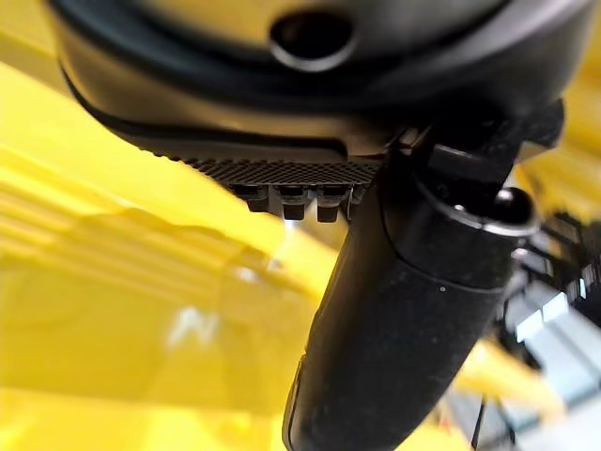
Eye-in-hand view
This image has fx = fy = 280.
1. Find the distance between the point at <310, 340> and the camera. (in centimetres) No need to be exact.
Roughly 10 cm
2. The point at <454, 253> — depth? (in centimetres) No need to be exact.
Roughly 6 cm
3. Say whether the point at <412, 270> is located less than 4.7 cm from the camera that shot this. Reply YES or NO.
NO
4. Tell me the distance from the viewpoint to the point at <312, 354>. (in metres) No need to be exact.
Roughly 0.10 m
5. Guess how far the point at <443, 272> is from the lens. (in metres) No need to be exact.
Roughly 0.06 m
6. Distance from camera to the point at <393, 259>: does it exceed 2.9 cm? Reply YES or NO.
YES
